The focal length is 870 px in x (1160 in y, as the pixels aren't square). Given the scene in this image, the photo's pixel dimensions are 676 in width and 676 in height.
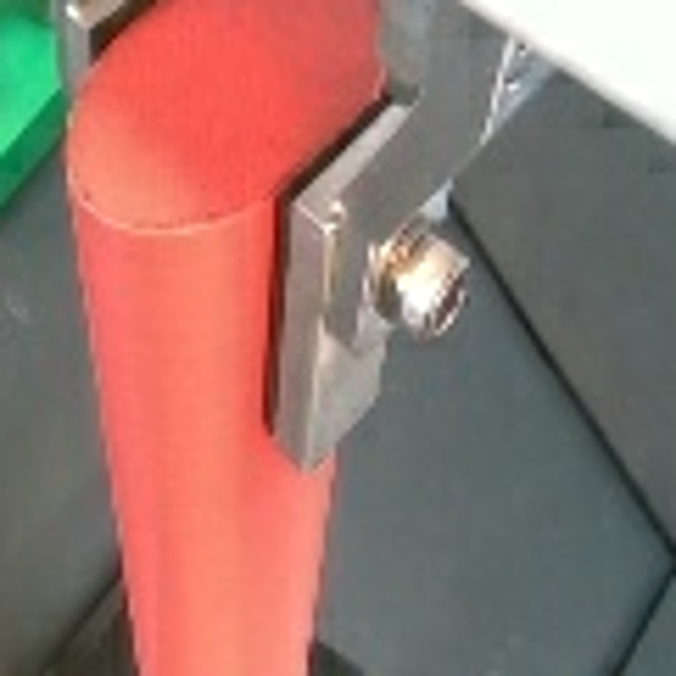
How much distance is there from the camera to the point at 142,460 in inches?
5.56

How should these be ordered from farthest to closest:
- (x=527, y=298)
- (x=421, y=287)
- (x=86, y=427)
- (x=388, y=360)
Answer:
(x=527, y=298) > (x=388, y=360) > (x=86, y=427) > (x=421, y=287)

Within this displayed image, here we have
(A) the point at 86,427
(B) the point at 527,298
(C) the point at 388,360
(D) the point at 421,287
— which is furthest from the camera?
(B) the point at 527,298

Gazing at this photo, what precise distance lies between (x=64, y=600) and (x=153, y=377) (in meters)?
0.282

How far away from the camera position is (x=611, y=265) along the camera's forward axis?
52.4cm

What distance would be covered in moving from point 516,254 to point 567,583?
0.144 m

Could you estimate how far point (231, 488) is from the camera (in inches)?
5.66

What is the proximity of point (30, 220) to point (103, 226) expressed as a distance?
1.072 feet

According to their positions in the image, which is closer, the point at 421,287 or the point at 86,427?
the point at 421,287

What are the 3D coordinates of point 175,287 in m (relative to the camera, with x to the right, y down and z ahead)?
(-0.022, -0.005, 0.117)

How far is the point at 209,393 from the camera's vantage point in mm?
129

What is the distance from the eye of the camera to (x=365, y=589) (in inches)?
17.80

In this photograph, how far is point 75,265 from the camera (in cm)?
42.2

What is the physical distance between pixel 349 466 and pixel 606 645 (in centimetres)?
17.4

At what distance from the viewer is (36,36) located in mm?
388

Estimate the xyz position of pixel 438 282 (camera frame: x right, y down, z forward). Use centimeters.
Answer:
(1.2, -0.5, 11.2)

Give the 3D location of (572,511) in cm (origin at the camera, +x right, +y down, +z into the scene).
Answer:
(13.3, 7.6, 52.7)

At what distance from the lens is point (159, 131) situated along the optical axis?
0.121m

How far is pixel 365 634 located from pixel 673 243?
0.234 metres

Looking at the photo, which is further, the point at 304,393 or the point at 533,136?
the point at 533,136

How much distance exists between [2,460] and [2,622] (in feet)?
0.185

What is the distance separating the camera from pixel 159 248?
11.3 cm

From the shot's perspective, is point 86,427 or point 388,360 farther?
point 388,360
